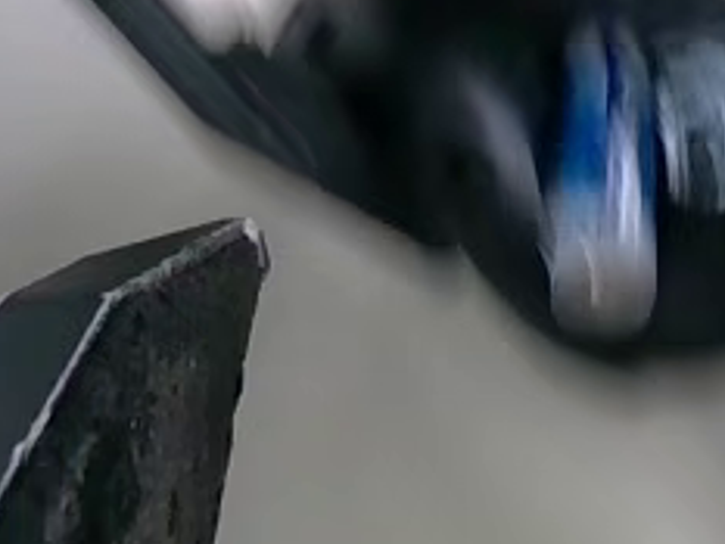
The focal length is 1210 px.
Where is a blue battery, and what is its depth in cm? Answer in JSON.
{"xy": [595, 191], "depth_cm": 16.6}
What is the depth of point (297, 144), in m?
0.180
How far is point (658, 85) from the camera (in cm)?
17.4
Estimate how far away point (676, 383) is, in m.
0.176
